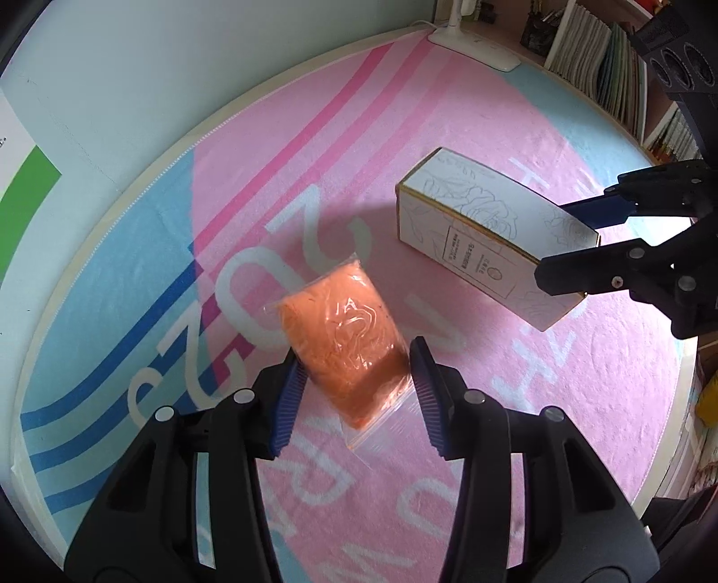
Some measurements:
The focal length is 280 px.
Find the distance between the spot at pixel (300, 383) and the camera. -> It's roughly 10.0 cm from the lens.
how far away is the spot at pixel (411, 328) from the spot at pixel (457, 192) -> The distance is about 8.2 cm.
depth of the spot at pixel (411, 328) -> The depth is 16.1 cm.
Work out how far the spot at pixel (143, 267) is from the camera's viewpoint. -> I'd say 17.4 cm.
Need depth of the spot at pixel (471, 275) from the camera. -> Somewhere near 14.6 cm.
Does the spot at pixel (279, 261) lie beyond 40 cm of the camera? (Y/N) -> N
